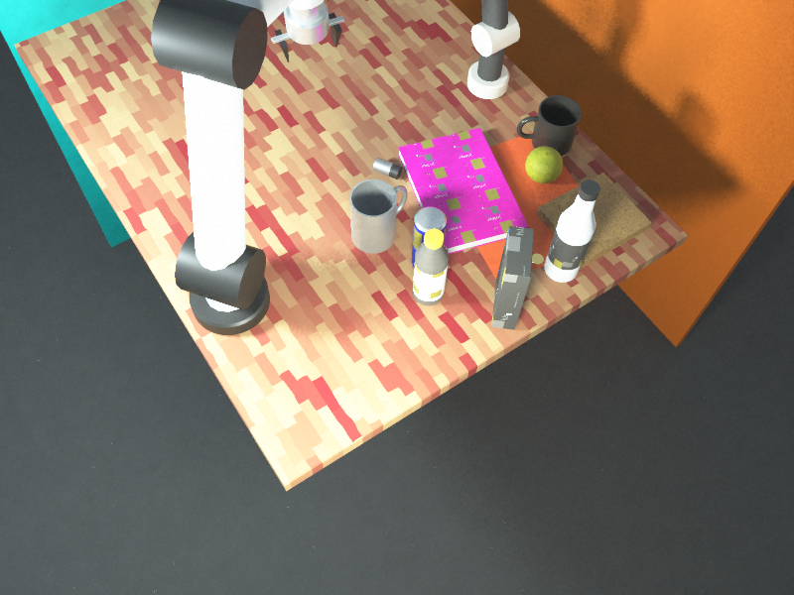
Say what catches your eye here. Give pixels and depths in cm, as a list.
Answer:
- bottle (573,235): 131.2 cm

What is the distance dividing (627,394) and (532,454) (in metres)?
0.314

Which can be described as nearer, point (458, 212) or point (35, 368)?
point (458, 212)

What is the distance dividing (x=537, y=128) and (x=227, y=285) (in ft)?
2.199

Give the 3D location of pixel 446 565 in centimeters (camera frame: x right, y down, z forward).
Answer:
(11.5, 63.0, 191.8)

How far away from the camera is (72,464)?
202.1 centimetres

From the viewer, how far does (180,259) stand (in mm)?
1267

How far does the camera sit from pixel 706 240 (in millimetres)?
1898

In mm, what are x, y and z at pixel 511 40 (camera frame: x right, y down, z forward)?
(216, -485, 1539)

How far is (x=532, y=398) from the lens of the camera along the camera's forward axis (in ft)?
7.008

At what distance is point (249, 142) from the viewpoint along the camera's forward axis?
1.577m

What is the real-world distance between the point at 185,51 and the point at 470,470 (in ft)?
4.414

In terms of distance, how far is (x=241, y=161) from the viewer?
115.1cm

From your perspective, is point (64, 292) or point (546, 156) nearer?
point (546, 156)

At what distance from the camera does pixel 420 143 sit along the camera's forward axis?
5.111 ft

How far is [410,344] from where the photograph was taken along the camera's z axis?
4.480 feet

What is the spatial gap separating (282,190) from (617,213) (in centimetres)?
61.7
